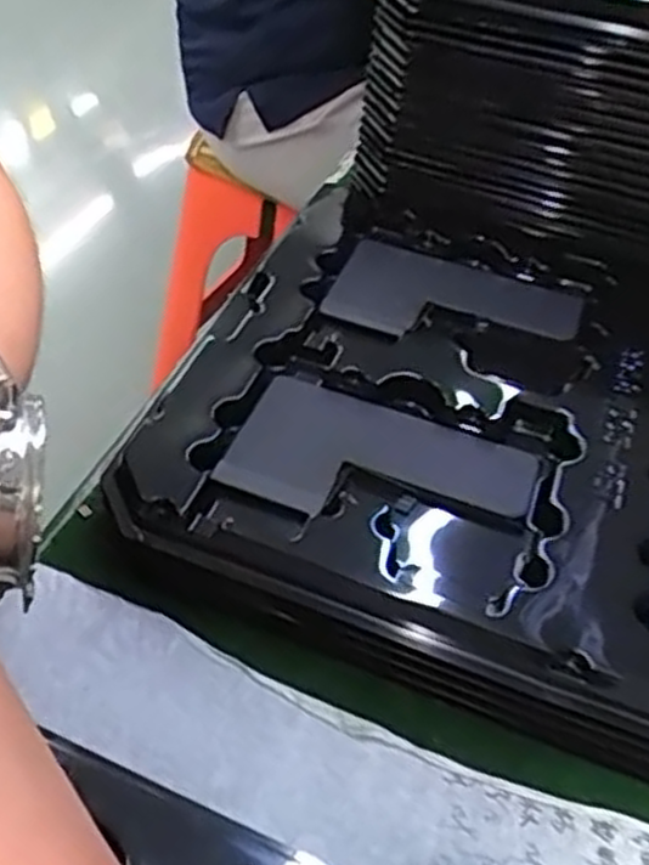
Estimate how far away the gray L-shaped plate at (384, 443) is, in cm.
30.5
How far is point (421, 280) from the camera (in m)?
0.37
